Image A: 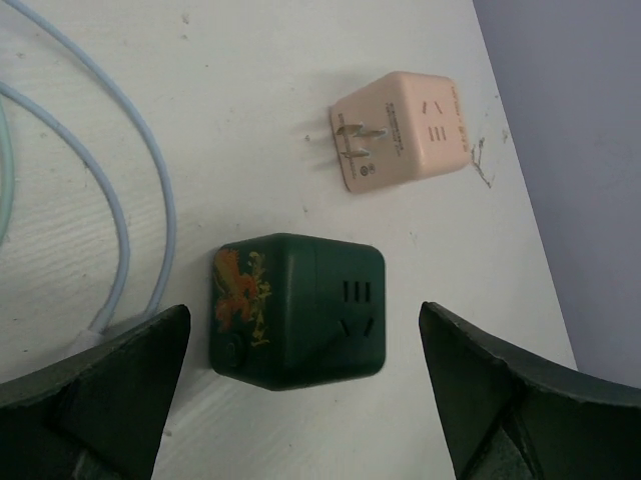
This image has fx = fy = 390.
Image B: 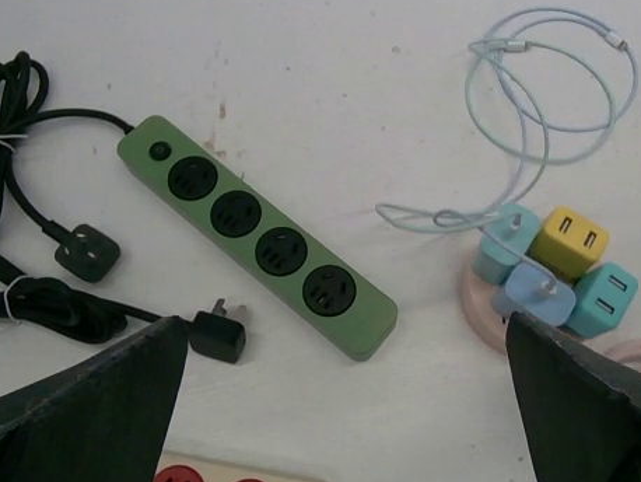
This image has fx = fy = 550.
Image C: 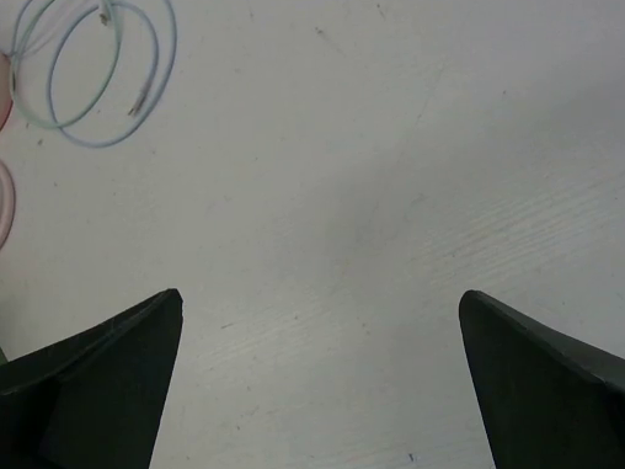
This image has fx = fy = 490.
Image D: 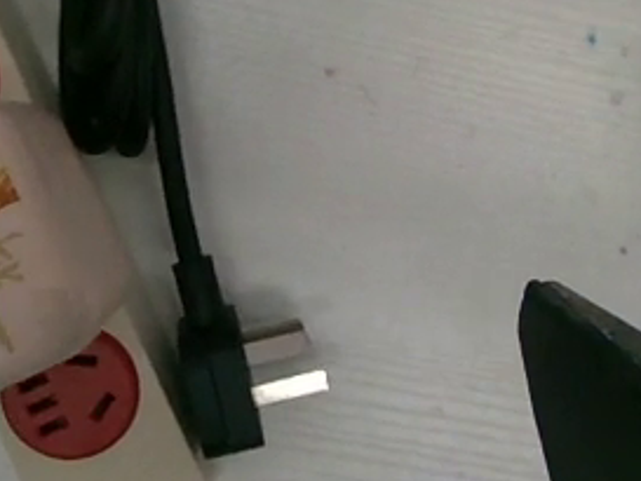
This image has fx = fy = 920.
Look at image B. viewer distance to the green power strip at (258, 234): 396mm
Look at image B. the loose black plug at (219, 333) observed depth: 370mm
